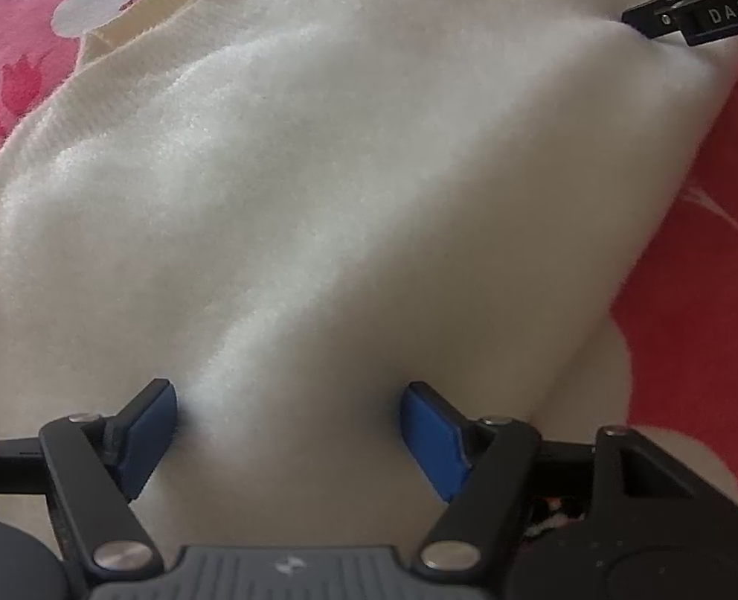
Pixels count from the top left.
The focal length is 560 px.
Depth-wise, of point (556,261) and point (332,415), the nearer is point (332,415).
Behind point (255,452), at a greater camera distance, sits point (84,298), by 2.8 cm.
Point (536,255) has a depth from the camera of 16.9 cm.
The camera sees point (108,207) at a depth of 18.8 cm.
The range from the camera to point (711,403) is 17.7 cm.
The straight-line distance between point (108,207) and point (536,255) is 15.2 cm.
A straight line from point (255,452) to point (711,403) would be 16.3 cm long.
